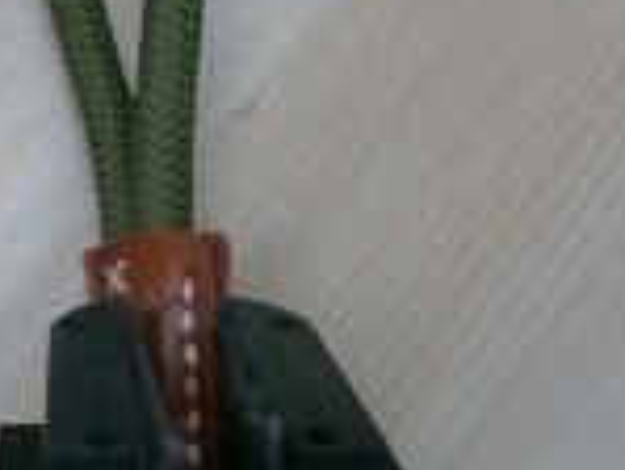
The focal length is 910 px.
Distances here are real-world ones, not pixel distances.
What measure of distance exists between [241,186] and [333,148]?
0.01 meters

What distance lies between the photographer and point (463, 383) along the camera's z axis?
5.15 inches

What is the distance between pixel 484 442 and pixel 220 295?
5.1 cm

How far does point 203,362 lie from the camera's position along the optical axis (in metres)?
0.09

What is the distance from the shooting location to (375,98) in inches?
5.43

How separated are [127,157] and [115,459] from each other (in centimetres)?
3.9

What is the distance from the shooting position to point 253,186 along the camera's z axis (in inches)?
5.15

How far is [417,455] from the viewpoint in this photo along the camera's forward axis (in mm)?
127

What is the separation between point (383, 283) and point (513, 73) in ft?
0.12

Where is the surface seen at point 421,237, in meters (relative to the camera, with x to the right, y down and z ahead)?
(0.014, 0.001, 0.134)

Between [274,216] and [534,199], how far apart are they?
0.04 m

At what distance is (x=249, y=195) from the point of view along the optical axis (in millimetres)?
130

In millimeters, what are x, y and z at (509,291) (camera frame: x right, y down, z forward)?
(26, 8, 135)

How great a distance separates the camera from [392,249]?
0.437ft

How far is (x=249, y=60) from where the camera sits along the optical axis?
0.14m

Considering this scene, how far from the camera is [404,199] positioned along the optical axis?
0.14m

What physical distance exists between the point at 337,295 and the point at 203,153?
27mm

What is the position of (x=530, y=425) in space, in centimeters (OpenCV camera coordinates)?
(2.9, 2.6, 13.1)
